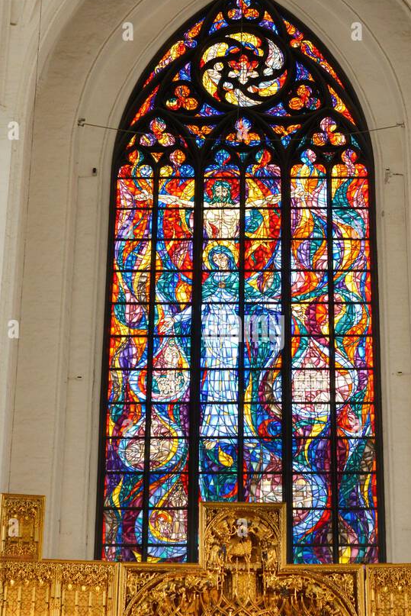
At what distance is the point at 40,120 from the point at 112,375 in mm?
3631

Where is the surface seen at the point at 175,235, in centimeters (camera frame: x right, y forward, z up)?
(-39, 1691, 96)

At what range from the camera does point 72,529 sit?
49.3ft

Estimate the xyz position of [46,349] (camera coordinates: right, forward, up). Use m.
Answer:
(-1.96, 15.70, -0.51)

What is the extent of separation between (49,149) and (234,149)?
2520 millimetres

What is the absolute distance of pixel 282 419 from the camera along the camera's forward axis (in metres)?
15.8

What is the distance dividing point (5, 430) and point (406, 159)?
6.34m

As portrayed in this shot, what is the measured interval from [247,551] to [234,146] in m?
7.02

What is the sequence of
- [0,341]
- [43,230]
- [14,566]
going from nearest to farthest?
[14,566], [0,341], [43,230]

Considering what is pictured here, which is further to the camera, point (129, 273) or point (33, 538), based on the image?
point (129, 273)

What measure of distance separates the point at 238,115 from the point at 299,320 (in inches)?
126

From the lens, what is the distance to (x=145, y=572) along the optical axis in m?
11.9

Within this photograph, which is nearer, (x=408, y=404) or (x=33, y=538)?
(x=33, y=538)

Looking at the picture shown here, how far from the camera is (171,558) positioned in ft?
49.5

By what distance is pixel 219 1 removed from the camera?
18.1m

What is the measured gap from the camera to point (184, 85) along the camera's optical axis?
1785 cm

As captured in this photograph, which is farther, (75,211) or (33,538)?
(75,211)

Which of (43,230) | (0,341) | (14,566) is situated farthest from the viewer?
(43,230)

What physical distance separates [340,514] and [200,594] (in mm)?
3601

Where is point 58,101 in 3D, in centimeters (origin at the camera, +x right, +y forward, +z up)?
(-198, 1723, 278)

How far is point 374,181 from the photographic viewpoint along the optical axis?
1699 centimetres

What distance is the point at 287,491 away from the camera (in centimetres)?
1534

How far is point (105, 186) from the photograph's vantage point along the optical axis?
668 inches
